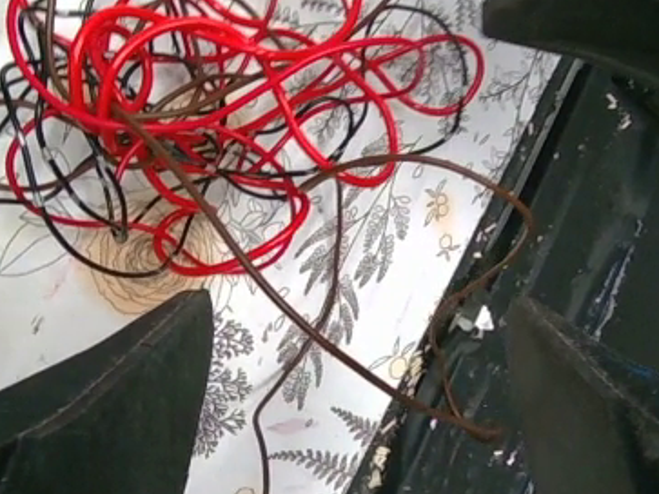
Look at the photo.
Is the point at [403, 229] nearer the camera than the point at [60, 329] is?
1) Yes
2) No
2)

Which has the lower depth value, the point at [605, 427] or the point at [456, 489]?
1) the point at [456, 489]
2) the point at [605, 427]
2)

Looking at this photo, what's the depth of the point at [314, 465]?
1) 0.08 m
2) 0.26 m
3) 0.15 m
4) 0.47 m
2)

